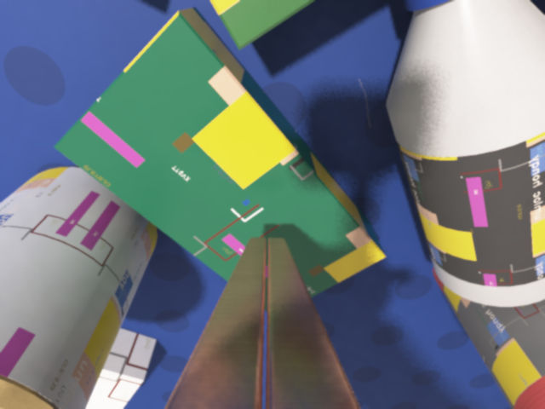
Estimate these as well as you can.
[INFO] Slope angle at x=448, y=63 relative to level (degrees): 47 degrees
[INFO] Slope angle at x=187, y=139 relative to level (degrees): 0 degrees
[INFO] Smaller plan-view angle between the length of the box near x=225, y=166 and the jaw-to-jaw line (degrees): 49 degrees
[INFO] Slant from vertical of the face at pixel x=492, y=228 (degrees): 69 degrees
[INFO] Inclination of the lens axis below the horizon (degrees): 57 degrees
